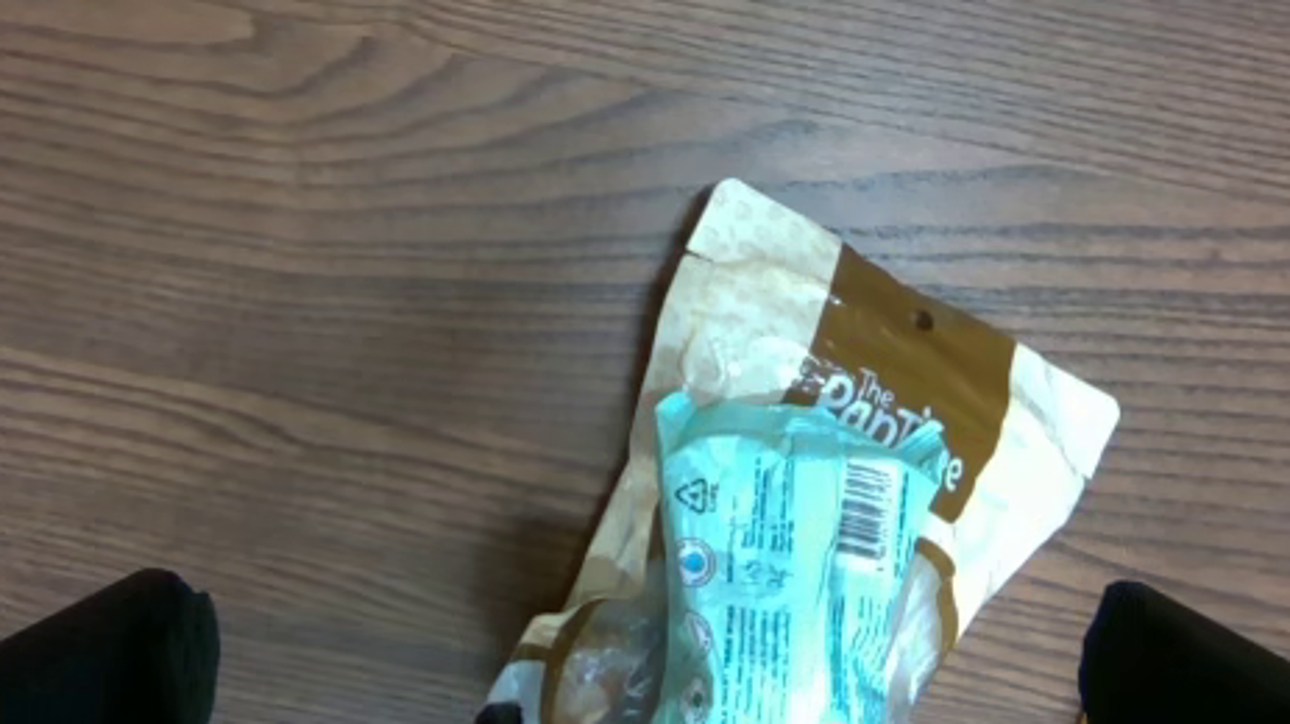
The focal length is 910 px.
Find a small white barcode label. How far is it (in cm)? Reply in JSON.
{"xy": [867, 502], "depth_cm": 24.3}
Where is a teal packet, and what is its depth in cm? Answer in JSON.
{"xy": [792, 499], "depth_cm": 24.3}
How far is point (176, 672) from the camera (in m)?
0.09
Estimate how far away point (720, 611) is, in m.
0.24
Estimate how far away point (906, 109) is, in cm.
29.6
